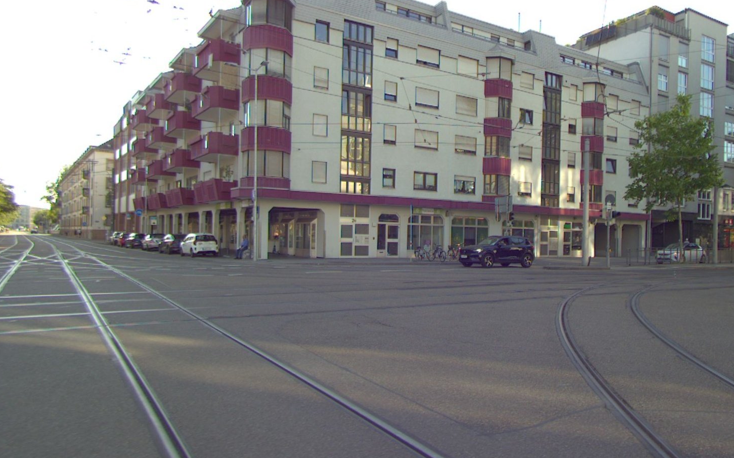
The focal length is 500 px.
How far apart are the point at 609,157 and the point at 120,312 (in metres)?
44.2

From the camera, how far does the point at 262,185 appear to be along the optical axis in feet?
91.5

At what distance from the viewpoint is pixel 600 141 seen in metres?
41.5

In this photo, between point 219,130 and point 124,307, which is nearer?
point 124,307

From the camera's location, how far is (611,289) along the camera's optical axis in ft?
43.8

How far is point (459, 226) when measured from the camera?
1407 inches

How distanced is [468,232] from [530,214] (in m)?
6.03

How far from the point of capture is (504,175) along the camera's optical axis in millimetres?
36603

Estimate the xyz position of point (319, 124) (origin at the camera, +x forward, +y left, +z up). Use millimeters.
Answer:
(30726, 2887, 6142)

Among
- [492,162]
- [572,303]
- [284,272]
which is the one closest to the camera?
[572,303]

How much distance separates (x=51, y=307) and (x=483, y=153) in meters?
31.1

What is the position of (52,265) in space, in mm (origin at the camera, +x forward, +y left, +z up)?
(19968, 12057, -1349)

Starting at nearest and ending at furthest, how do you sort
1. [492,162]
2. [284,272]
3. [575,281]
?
[575,281] < [284,272] < [492,162]

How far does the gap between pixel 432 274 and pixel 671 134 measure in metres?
21.3

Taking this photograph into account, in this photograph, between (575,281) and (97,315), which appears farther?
(575,281)

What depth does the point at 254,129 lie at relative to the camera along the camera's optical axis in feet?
90.4

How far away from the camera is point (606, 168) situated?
43.0m

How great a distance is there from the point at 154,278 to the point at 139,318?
704cm

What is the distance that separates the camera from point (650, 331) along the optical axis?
25.1 feet

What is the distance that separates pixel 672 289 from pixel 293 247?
24.5 m

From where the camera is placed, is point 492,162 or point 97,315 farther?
point 492,162

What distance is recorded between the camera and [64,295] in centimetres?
1122

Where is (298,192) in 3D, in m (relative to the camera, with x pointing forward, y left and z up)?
(29.04, 3.90, 2.02)
